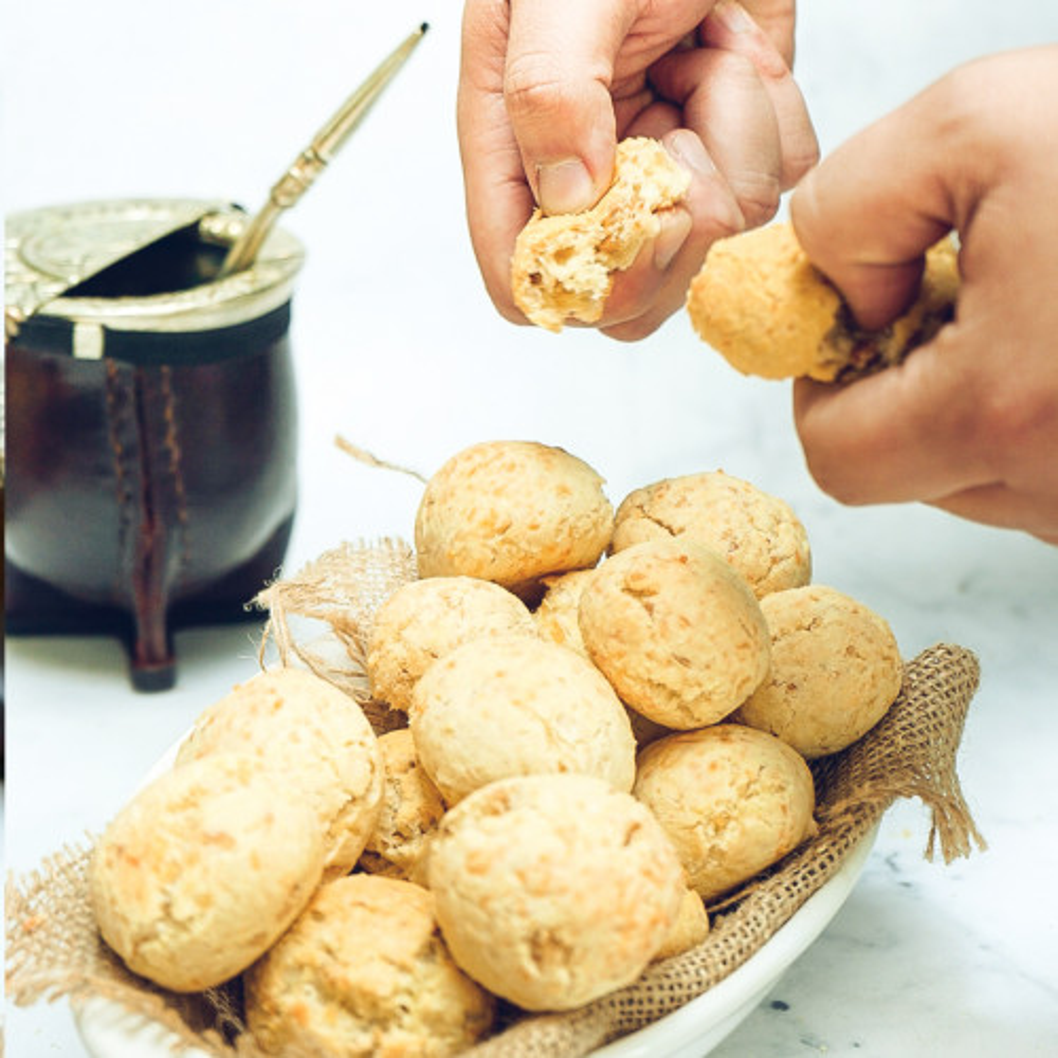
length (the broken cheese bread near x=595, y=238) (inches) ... 2
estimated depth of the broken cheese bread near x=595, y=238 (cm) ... 54
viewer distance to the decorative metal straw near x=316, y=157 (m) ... 0.70
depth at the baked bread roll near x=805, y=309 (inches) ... 18
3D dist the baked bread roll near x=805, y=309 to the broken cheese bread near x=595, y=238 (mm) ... 103
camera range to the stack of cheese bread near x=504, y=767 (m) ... 0.47
